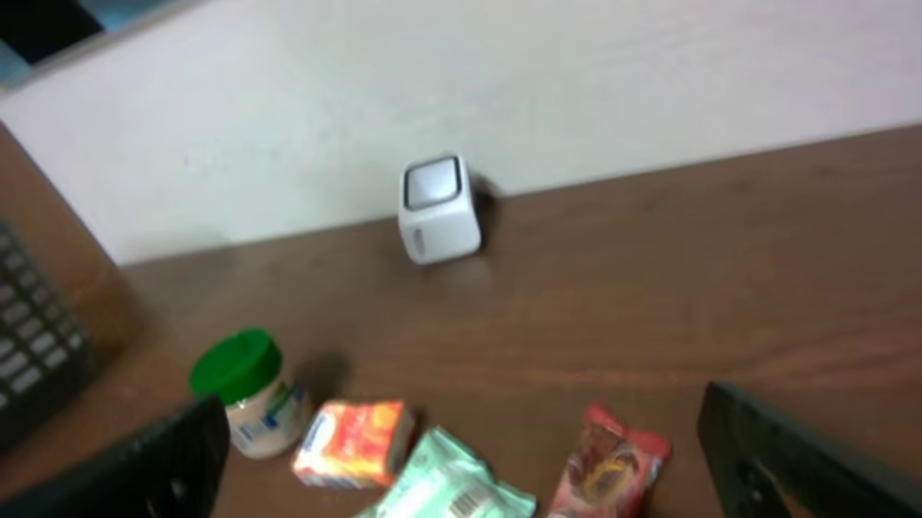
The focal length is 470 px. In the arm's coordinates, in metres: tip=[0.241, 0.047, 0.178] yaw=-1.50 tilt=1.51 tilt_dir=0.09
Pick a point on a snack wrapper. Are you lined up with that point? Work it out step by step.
Snack wrapper: at (350, 453)
Where the gripper would land if lowered vertically: below the image
Error right in the image: about -0.126 m
Error up in the image: about 0.141 m
Image right, in the arm's axes = (cos(yaw), sin(yaw)) = (cos(-1.50), sin(-1.50)) = (0.071, -0.997)
Image up, in the arm's axes = (-sin(yaw), cos(yaw)) = (0.997, 0.071)
Move = error right * image right + error up * image up = -0.126 * (0.071, -0.997) + 0.141 * (0.997, 0.071) = (0.132, 0.136) m
Goal = tip + move = (0.241, 0.047) + (0.132, 0.136) = (0.373, 0.183) m
Length of the move = sqrt(0.132^2 + 0.136^2) = 0.190 m
Lined up (within 0.02 m)? 0.190 >= 0.02, so no
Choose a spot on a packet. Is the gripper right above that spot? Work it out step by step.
Packet: at (620, 455)
Where the gripper would land if lowered vertically: below the image
Error right in the image: about 0.039 m
Error up in the image: about 0.112 m
Image right, in the arm's axes = (cos(yaw), sin(yaw)) = (cos(-1.50), sin(-1.50)) = (0.071, -0.997)
Image up, in the arm's axes = (-sin(yaw), cos(yaw)) = (0.997, 0.071)
Move = error right * image right + error up * image up = 0.039 * (0.071, -0.997) + 0.112 * (0.997, 0.071) = (0.114, -0.031) m
Goal = tip + move = (0.241, 0.047) + (0.114, -0.031) = (0.355, 0.016) m
Length of the move = sqrt(0.114^2 + (-0.031)^2) = 0.118 m
Lined up (within 0.02 m)? 0.118 >= 0.02, so no
